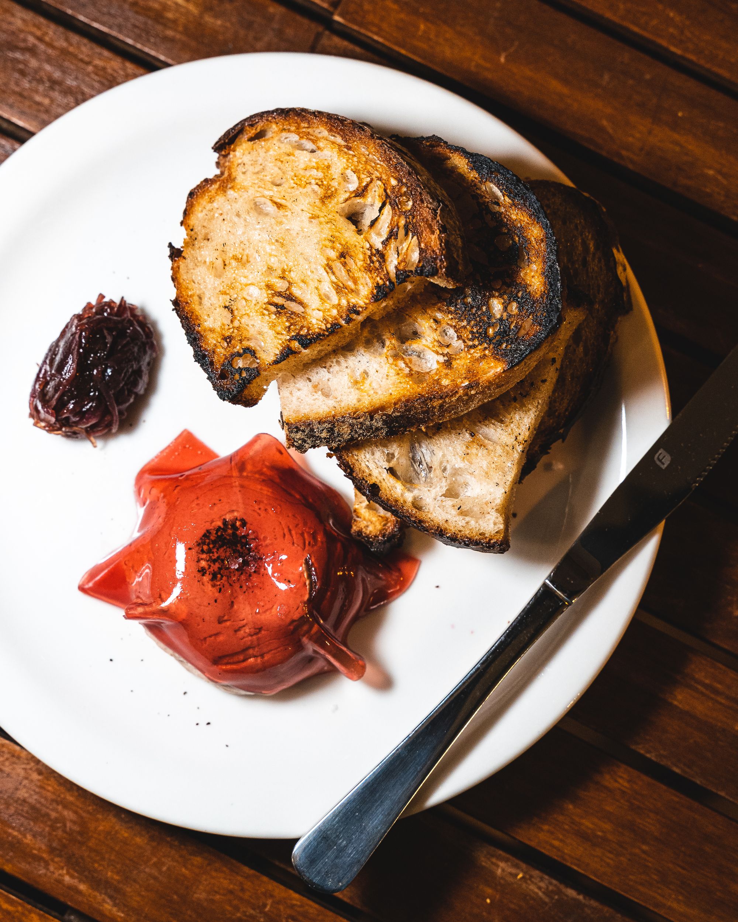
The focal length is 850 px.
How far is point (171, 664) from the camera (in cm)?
28.4
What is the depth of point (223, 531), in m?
0.26
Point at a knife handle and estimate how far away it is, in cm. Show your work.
Position in the image: (411, 761)
Edge pixels: (309, 882), (555, 592)
Apparent span = sqrt((555 - 309)**2 + (882 - 592)**2) = 380 px
Actual span ~ 12.0 cm
Depth = focal length * actual span / apparent span = 850 * 12.0 / 380 = 26.8 cm
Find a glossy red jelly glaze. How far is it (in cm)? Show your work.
Position in the image: (245, 565)
Edge pixels: (140, 518), (359, 615)
Apparent span = sqrt((359 - 140)**2 + (615 - 518)**2) = 240 px
Actual span ~ 7.4 cm
Depth = focal length * actual span / apparent span = 850 * 7.4 / 240 = 26.2 cm
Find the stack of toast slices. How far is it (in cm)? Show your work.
Position in the image: (399, 312)
Edge pixels: (207, 179), (565, 433)
Apparent span = sqrt((565 - 207)**2 + (433 - 179)**2) = 439 px
Actual span ~ 13.1 cm
Depth = focal length * actual span / apparent span = 850 * 13.1 / 439 = 25.4 cm
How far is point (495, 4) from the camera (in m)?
0.29
